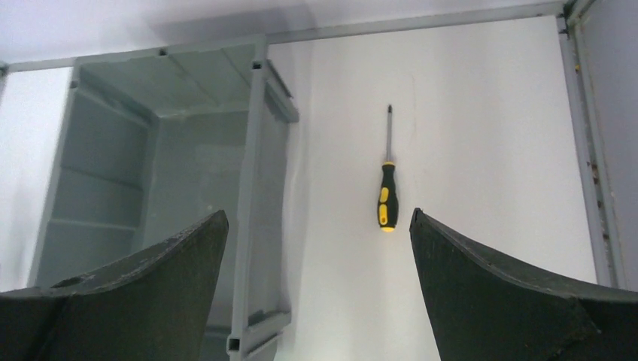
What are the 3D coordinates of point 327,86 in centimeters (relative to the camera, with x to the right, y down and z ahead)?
(1.0, -16.0, 55.3)

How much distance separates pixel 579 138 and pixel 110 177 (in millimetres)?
700

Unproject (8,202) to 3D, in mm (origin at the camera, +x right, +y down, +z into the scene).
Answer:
(-622, 44, 638)

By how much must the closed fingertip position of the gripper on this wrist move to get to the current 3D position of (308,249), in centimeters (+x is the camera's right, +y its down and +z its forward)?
(-1.9, 8.8, 34.9)

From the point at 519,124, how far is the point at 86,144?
63.3 centimetres

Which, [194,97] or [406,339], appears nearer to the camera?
[406,339]

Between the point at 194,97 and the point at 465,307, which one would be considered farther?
the point at 194,97

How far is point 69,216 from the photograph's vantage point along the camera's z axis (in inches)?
17.11

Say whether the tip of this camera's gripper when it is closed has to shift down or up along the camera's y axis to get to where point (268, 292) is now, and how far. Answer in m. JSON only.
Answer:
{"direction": "down", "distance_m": 0.135}

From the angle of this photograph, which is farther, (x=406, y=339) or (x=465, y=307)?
(x=406, y=339)

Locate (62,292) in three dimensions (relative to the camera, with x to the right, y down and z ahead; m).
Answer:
(-0.049, 0.021, 0.060)

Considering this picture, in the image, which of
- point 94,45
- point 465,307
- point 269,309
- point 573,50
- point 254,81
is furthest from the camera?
point 94,45

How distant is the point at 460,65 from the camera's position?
1.689 ft

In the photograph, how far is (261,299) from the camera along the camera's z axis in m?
0.404

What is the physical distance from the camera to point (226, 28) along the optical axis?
1.916 ft

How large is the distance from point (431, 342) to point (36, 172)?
2.572 feet

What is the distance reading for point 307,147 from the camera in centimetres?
53.6

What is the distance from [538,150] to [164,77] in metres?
0.559

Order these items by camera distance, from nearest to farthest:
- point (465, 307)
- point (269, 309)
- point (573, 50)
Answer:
point (465, 307), point (269, 309), point (573, 50)

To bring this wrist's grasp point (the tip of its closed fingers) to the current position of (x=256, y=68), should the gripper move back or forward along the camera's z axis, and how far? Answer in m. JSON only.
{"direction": "forward", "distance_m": 0.255}

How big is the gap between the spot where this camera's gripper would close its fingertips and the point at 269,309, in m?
0.338

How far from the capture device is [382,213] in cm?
46.2

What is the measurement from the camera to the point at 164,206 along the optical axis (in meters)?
0.562

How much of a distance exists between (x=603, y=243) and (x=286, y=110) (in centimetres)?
47.3

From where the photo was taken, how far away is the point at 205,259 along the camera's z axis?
4.62 inches

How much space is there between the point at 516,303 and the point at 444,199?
1.398 ft

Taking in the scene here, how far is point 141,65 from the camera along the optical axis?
453 millimetres
